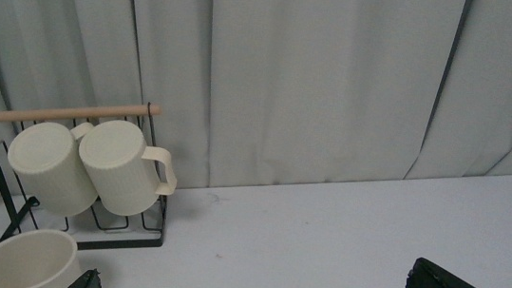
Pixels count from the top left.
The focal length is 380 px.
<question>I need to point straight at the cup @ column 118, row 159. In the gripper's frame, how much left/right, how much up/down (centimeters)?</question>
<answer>left: 10.9 centimeters, down: 11.4 centimeters</answer>
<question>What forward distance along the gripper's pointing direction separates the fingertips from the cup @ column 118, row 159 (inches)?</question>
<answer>~11.9 inches</answer>
